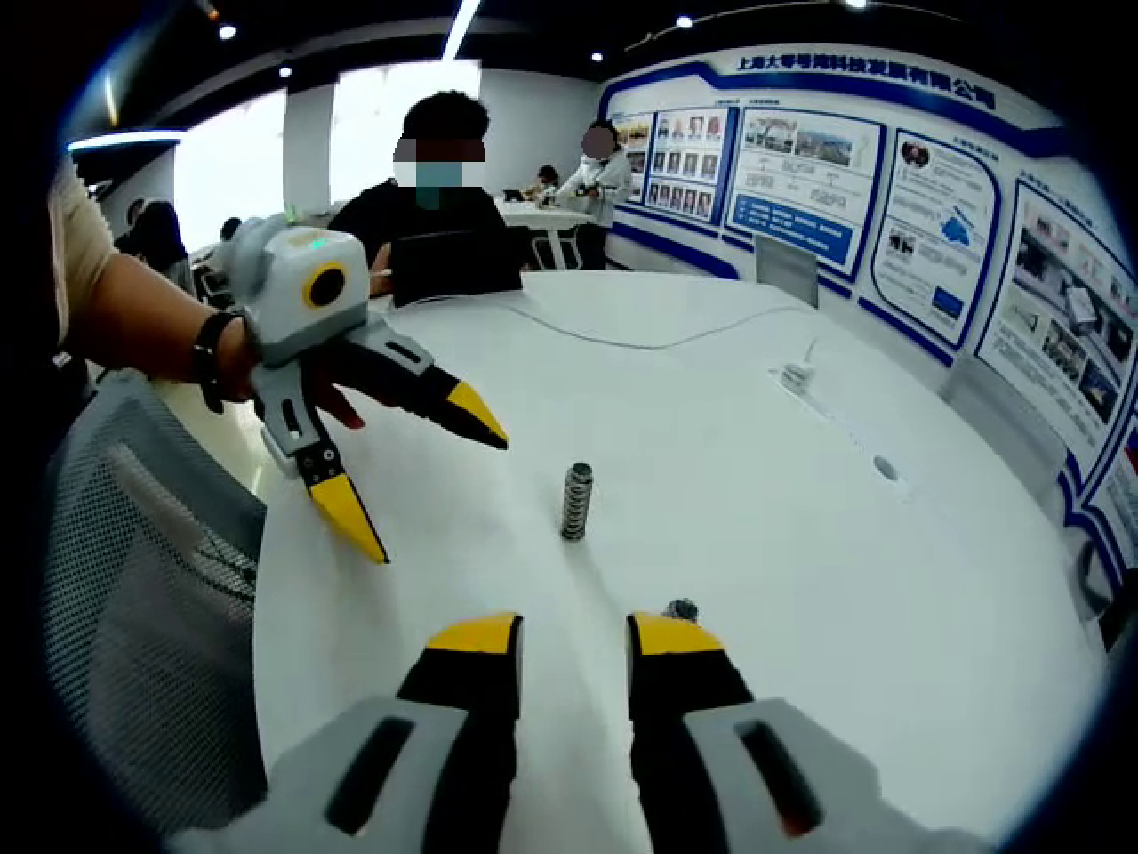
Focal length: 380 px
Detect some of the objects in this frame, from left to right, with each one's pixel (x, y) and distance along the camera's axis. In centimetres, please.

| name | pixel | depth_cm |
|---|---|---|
| black laptop | [468, 262] | 54.3 |
| gray mesh chair | [543, 253] | 208.1 |
| metal spring | [578, 479] | 20.2 |
| wall poster board | [633, 132] | 296.7 |
| metal spring | [678, 609] | 14.2 |
| wall poster board | [687, 168] | 252.4 |
| gray mesh chair | [779, 264] | 127.8 |

